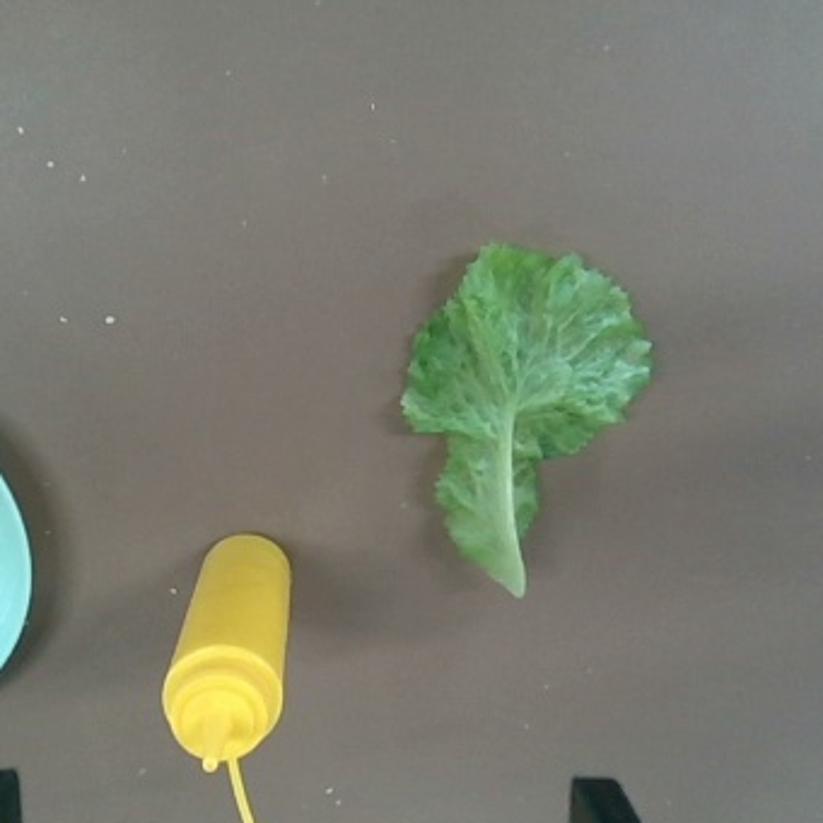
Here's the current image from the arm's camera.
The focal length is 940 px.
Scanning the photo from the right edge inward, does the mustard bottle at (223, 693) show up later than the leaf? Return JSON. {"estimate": "yes"}
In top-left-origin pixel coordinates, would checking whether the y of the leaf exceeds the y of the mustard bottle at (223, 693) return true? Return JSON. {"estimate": "no"}
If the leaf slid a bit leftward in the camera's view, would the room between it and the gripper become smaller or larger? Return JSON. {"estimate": "smaller"}
